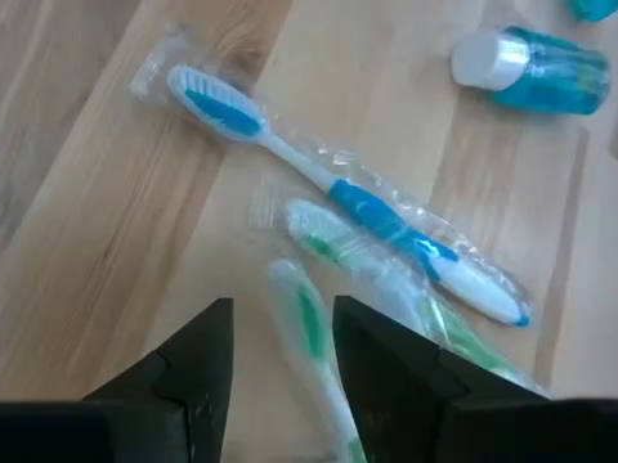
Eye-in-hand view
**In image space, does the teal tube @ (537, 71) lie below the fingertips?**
no

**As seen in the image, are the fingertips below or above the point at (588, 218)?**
below

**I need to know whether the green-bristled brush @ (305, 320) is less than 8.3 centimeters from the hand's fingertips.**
yes

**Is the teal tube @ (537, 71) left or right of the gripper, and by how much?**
right by 11.4 centimeters

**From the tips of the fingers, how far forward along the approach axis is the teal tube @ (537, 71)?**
9.6 centimeters

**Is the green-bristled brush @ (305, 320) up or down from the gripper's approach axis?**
down

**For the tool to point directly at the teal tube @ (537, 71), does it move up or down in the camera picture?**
up

